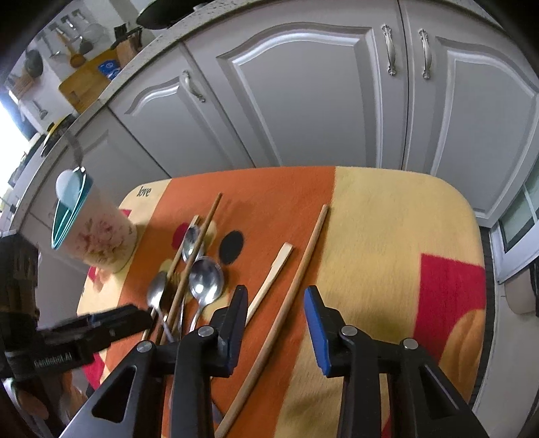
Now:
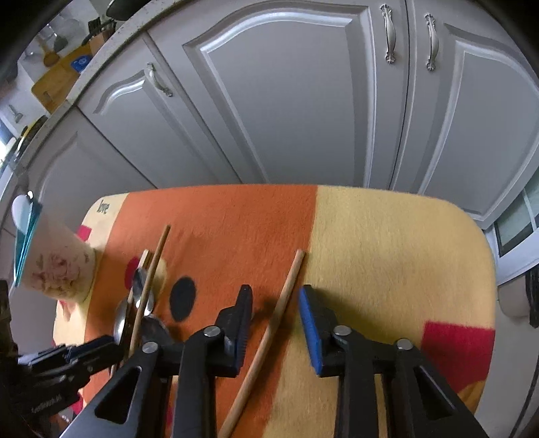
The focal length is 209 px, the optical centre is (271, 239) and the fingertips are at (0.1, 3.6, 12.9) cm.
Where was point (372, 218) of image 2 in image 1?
[379, 188]
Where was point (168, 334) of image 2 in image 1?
[221, 274]
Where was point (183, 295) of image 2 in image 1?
[231, 244]
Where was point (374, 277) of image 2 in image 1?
[381, 226]
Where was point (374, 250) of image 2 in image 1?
[381, 208]
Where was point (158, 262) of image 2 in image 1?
[210, 222]
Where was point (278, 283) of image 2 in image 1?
[308, 230]
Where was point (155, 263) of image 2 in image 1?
[208, 221]
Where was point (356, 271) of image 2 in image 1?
[367, 221]
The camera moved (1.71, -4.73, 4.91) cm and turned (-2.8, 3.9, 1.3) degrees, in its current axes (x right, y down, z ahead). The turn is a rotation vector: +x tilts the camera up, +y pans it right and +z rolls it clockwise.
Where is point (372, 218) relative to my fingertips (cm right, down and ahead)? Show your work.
Match in image 1: (379, 188)
Lens distortion: too large to triangulate
Depth ≈ 13.4 cm
Right of the camera ≈ 7.1 cm
Down from the camera ≈ -1.4 cm
From the fingertips = (right, down, depth) − fingertips = (7.1, -1.4, 13.4) − (0.1, 3.6, 12.9) = (7.0, -5.0, 0.5) cm
Between the fingers? no
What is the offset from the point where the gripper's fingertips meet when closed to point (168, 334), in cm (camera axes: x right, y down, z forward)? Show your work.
Match in image 1: (221, 274)
Lens distortion: too large to triangulate
Depth ≈ 12.7 cm
Right of the camera ≈ -7.5 cm
Down from the camera ≈ 7.0 cm
From the fingertips = (right, down, depth) − fingertips = (-7.5, 7.0, 12.7) − (0.1, 3.6, 12.9) = (-7.6, 3.4, -0.2) cm
Between the fingers? no
